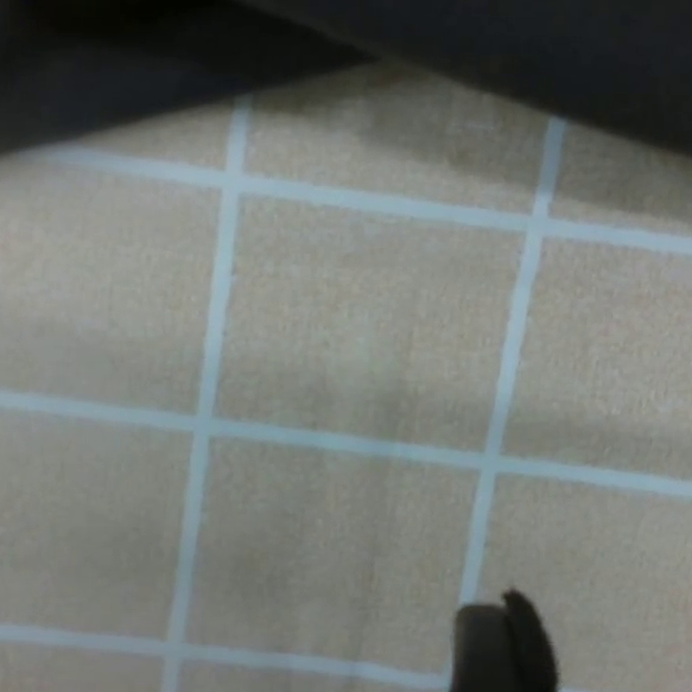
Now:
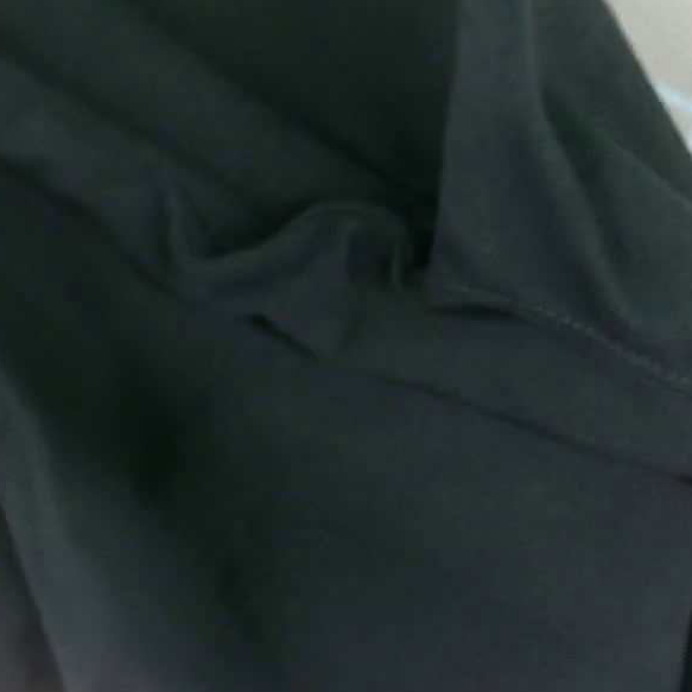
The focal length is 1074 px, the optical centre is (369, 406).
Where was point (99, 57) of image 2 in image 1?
out of view
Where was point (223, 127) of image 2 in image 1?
out of view
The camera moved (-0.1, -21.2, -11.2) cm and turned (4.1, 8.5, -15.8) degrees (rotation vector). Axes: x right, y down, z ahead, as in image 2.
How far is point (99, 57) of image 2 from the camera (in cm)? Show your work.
Match in image 1: out of view, so can't triangulate
Depth by eye ≈ 21.2 cm
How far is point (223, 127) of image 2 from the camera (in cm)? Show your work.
Match in image 1: out of view, so can't triangulate
Depth by eye ≈ 21.8 cm
